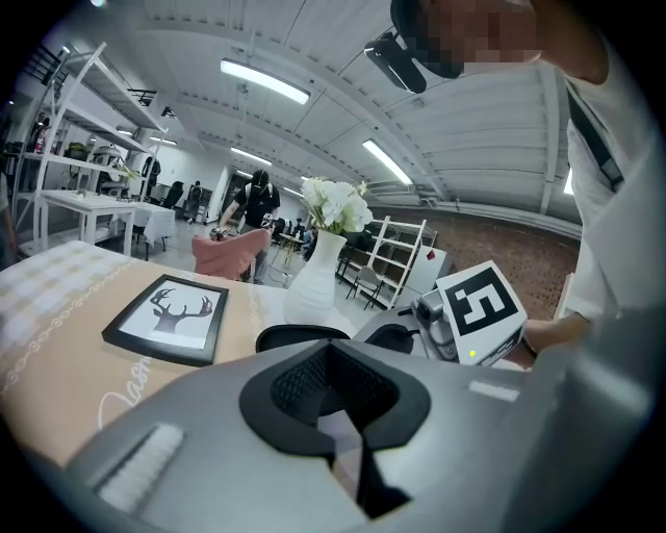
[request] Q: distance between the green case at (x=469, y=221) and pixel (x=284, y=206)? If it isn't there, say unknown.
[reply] unknown
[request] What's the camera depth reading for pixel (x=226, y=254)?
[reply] approximately 1.34 m
